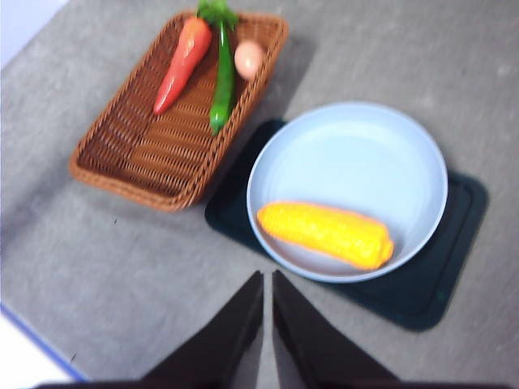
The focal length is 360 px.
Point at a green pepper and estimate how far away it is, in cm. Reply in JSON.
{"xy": [223, 82], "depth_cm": 47.2}
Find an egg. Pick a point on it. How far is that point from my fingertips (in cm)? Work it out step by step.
Where the fingertips would meet: pixel (268, 281), depth ≈ 12.3 cm
Egg: pixel (249, 59), depth ≈ 47.0 cm
Ahead = object depth − fingertip depth = 47.0 − 12.3 = 34.7 cm
Right of the fingertips ≈ -2.2 cm
Down from the fingertips ≈ -20.2 cm
Straight-line distance = √(ahead² + right² + down²) = √(34.7² + (-2.2)² + (-20.2)²) = 40.2 cm
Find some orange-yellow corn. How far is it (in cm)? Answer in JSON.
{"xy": [326, 233], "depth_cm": 33.6}
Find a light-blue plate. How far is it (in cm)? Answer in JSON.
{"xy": [349, 153], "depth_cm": 41.3}
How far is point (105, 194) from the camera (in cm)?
49.2
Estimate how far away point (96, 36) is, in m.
0.683
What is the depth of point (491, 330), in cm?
30.7
